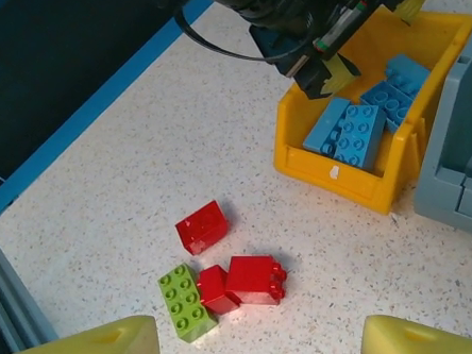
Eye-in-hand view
In the camera image, with column numbers increasing rightward, does the green brick at pixel [191, 320] have a smaller or larger column number than the gripper?
A: larger B: smaller
B
Which side border of the image, right or left, has less space between it and the yellow-orange bin at pixel [433, 41]?
A: right B: left
A
